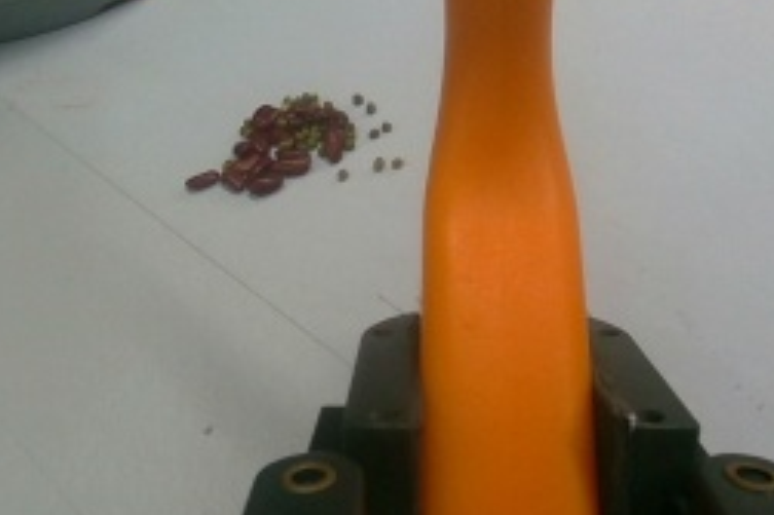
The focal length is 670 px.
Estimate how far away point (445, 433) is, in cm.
8.3
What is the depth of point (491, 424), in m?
0.083
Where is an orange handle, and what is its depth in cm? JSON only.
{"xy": [510, 501], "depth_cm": 7.9}
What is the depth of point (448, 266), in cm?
9.2
